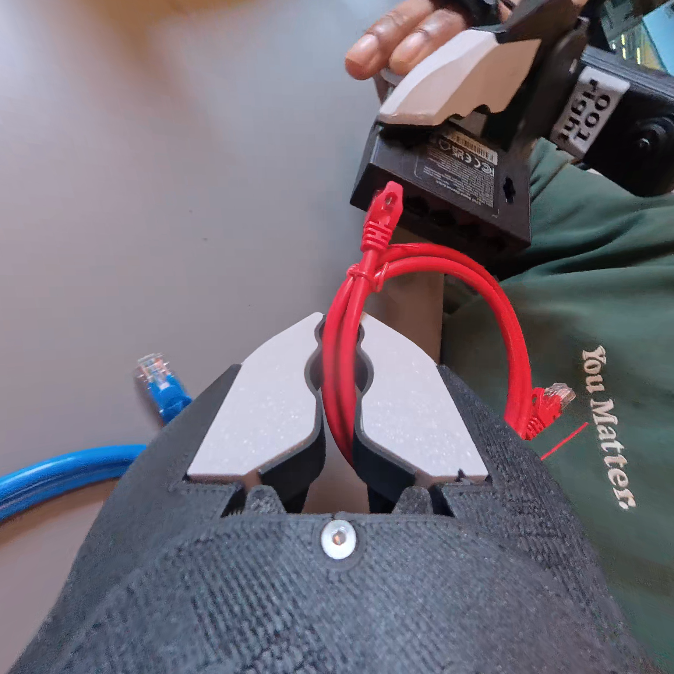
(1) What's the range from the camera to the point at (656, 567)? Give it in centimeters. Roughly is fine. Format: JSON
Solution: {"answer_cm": 20}
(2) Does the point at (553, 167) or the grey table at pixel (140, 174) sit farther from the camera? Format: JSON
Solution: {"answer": "point at (553, 167)"}
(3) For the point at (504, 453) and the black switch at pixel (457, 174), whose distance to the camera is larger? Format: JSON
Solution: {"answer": "black switch at pixel (457, 174)"}
